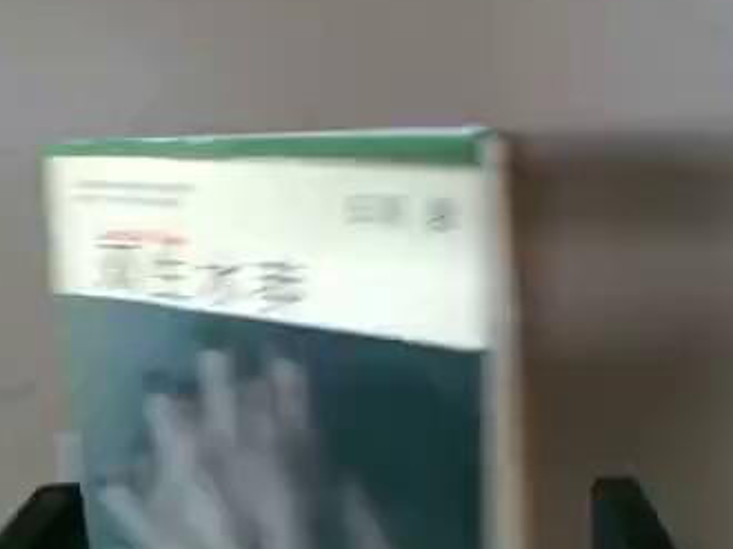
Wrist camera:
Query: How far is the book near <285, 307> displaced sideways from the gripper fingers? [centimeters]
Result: 2.6 centimeters to the left
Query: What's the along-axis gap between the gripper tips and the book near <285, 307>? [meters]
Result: Approximately 0.115 meters
